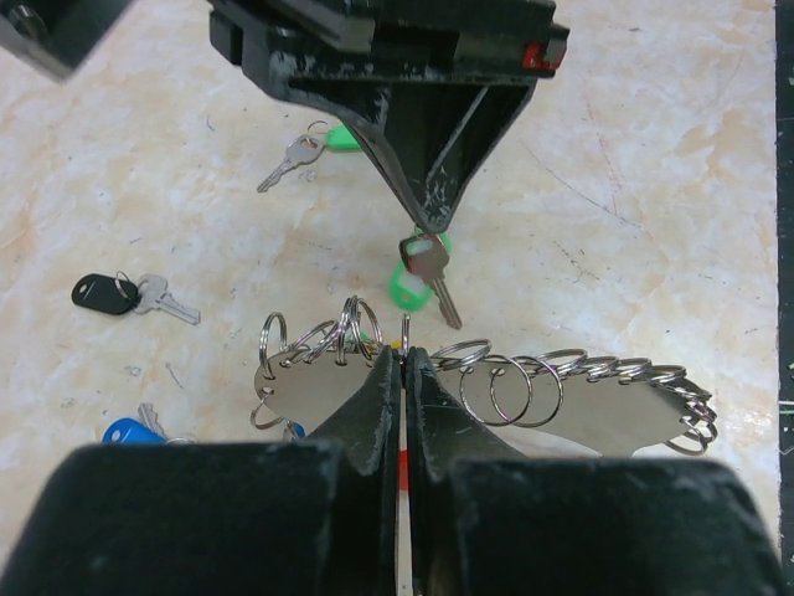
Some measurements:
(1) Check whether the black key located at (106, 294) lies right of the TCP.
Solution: No.
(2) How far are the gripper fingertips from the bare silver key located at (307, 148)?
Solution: 221 millimetres.
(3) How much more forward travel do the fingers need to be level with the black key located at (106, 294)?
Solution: 102 millimetres.
